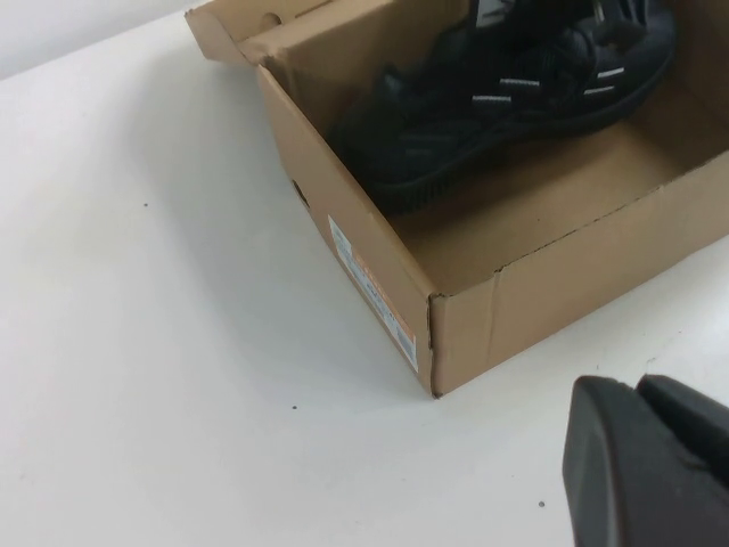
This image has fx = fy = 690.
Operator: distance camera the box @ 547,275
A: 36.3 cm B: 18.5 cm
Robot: A: 36.3 cm
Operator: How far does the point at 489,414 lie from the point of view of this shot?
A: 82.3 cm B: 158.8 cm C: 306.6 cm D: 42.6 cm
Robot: D: 42.6 cm
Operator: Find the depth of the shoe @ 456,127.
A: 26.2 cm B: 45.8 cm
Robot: B: 45.8 cm
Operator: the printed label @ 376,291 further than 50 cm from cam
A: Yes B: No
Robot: B: No
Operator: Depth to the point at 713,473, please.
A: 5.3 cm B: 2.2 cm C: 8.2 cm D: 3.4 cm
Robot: C: 8.2 cm
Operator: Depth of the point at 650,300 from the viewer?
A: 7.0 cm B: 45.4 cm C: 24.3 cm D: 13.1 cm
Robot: B: 45.4 cm
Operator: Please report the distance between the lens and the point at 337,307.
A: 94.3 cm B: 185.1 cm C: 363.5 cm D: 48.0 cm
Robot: D: 48.0 cm
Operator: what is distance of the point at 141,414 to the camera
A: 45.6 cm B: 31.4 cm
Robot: A: 45.6 cm
